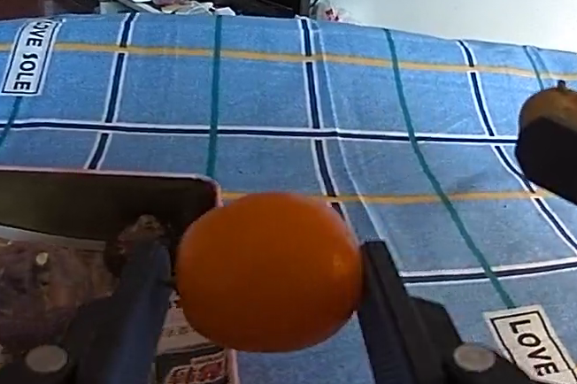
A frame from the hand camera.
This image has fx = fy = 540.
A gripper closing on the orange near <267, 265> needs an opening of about 3.7 cm.
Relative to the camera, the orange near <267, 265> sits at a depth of 10.1 cm.
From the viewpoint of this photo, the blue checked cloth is 42.3 cm away.
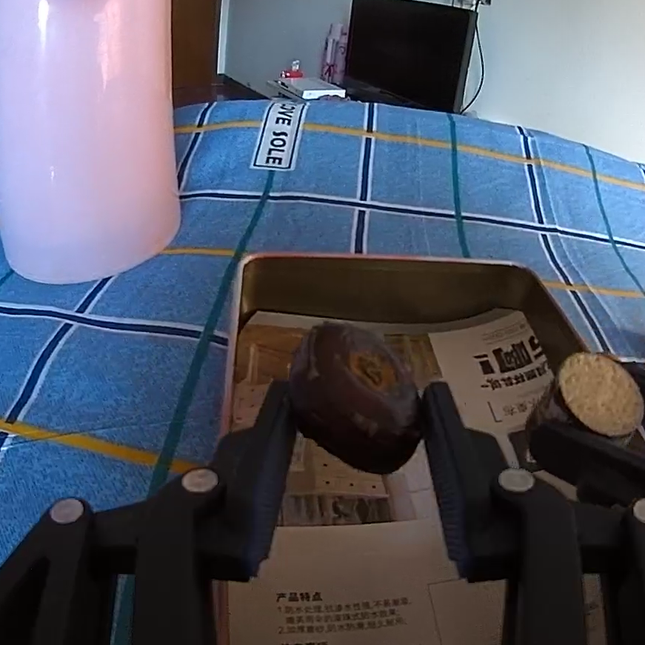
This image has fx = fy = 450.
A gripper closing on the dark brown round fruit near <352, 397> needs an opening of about 3.7 cm.
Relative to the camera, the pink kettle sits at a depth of 18.7 cm.
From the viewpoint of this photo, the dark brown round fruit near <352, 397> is 10.1 cm away.
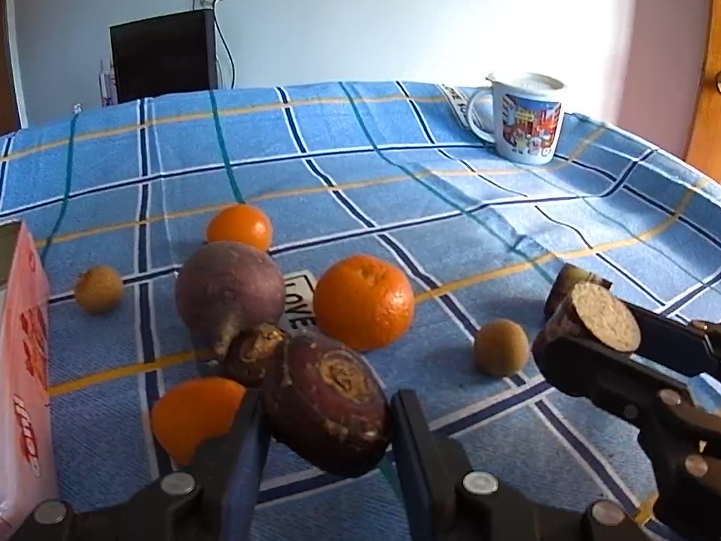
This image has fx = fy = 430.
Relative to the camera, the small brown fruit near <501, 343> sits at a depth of 17.9 cm.
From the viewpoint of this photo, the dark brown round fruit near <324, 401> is 10.2 cm away.
